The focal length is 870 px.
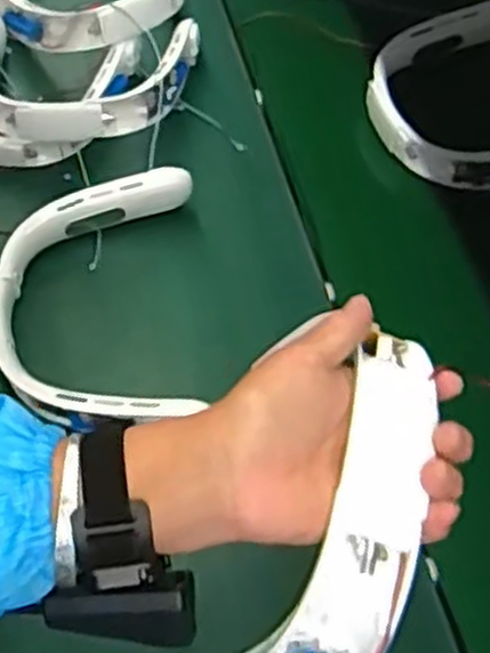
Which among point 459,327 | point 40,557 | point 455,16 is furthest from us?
point 455,16

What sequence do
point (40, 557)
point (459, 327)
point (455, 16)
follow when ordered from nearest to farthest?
point (40, 557) < point (459, 327) < point (455, 16)

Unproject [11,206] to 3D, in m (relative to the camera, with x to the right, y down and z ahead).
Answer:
(-0.243, -0.126, 0.876)

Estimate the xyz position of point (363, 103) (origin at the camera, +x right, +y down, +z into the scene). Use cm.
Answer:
(12.6, -24.0, 93.5)

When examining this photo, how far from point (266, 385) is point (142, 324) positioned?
1.398 feet

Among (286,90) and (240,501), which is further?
(286,90)

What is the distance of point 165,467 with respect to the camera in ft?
1.33

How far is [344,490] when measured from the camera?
1.383ft

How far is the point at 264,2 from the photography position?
1019mm

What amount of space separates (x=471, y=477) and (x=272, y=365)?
0.49 metres

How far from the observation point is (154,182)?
2.658 feet

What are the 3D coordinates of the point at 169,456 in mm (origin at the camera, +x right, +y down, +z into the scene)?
(-35, 58, 406)

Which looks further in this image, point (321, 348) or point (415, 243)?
point (415, 243)

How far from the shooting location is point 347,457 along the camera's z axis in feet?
1.40

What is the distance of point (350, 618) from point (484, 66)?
0.69 meters

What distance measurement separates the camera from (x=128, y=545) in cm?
40.2

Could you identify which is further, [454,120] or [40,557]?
[454,120]

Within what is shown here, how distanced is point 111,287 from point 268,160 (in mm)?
216

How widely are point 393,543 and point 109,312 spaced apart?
460 mm

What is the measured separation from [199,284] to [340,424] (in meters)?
0.42

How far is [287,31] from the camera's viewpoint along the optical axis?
987mm

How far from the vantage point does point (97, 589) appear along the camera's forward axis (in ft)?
1.40

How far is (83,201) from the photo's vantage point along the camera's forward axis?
80.2cm
